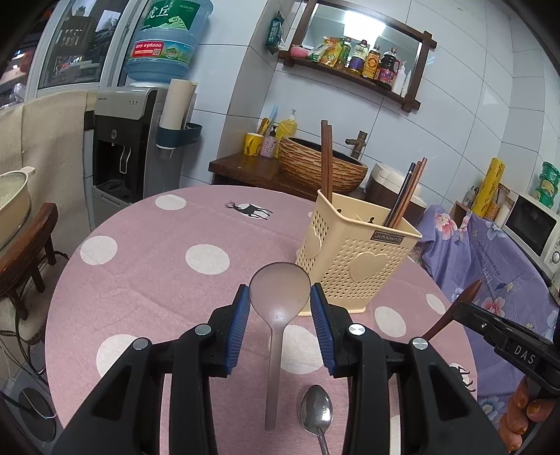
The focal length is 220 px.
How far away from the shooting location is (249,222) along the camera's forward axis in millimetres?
448

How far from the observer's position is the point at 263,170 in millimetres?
813

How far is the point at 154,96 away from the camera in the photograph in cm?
47.2

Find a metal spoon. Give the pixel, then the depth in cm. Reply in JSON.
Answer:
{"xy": [317, 411], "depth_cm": 15.0}

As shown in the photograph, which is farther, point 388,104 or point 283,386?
point 388,104

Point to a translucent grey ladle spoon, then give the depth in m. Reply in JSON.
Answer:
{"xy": [278, 308], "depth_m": 0.112}

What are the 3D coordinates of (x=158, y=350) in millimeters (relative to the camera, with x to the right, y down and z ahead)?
(-48, 46, 66)

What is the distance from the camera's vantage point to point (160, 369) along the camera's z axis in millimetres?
61

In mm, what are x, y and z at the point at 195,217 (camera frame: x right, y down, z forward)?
(-169, -34, 401)

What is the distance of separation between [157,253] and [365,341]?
312 millimetres

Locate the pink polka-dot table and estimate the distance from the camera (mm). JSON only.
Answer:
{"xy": [147, 277], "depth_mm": 247}

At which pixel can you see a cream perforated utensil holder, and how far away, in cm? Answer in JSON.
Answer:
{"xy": [354, 259], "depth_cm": 23.2}

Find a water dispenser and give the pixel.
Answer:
(130,140)

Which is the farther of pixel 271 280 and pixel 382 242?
pixel 382 242

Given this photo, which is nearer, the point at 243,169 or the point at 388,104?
the point at 243,169

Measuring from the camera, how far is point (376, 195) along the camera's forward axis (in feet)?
2.279

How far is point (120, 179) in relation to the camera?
0.626 metres

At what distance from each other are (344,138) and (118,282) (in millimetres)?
1132

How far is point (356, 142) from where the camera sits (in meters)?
0.919

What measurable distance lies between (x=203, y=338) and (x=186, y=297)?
0.201 metres

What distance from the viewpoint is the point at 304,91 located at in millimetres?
945

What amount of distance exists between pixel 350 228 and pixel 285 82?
108.9 cm
